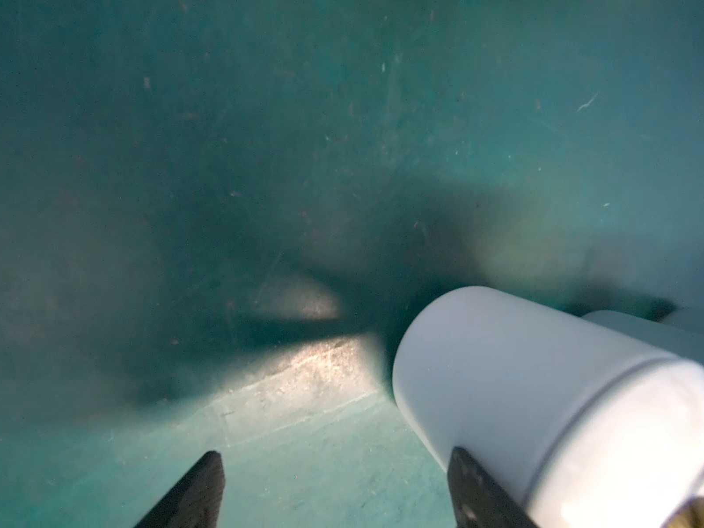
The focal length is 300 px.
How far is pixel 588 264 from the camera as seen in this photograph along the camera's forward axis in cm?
17.7

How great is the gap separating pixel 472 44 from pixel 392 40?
0.112 ft

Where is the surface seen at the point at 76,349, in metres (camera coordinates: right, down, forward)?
(-0.094, 0.027, 0.093)

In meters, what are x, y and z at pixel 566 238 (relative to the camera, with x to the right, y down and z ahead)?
(0.114, -0.012, 0.166)

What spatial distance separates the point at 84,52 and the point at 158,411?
4.37 inches

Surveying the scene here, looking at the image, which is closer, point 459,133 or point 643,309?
point 459,133

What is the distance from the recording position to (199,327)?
10.6cm

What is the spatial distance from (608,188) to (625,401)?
0.451ft

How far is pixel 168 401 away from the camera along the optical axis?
10.8 centimetres

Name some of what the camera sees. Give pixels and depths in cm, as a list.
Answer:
- white floor canister [535,388]: 8.0 cm

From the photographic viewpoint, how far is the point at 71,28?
3.12 inches

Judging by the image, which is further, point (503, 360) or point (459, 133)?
point (459, 133)

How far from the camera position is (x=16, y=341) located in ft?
0.284

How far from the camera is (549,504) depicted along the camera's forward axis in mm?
70

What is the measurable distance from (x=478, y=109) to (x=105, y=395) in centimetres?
17.8

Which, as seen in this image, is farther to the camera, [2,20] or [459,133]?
[459,133]

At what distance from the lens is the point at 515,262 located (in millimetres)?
157

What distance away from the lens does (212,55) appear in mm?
92
